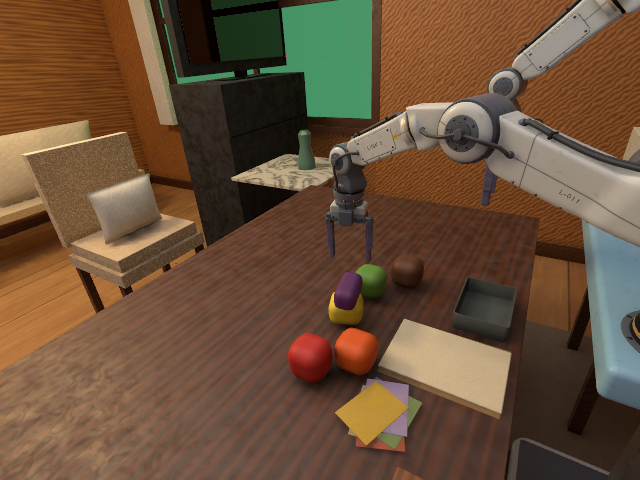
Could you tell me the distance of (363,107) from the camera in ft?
9.451

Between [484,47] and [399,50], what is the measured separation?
55.5 cm

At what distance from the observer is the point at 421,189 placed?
113.08 inches

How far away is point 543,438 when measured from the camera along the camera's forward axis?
1.404 metres

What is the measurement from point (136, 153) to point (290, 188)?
10.814 feet

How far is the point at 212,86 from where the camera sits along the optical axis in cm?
223.1

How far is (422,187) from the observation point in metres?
2.861

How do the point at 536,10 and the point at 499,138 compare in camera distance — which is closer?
the point at 499,138

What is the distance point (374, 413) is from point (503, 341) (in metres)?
0.384

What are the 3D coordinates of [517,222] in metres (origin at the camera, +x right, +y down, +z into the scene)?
(0.789, -0.070, 1.432)

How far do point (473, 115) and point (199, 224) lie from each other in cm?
322.3

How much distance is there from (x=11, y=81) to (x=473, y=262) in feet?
13.935

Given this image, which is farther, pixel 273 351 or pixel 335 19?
pixel 335 19

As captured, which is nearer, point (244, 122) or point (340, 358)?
point (340, 358)

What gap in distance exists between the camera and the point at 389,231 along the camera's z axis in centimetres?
142.9

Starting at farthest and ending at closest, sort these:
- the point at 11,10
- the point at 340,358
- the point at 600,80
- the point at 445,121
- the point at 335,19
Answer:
the point at 11,10 > the point at 335,19 > the point at 600,80 > the point at 340,358 > the point at 445,121

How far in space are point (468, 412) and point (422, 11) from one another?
2480 millimetres

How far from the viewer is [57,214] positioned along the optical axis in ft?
6.023

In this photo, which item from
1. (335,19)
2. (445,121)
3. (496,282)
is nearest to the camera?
(445,121)

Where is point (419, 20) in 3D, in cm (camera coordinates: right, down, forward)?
(65.8, -145.2, 237.1)

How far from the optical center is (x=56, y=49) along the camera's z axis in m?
3.548

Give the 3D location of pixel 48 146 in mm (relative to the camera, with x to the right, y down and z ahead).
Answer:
(-2162, -745, 2855)

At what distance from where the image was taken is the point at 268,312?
1028mm
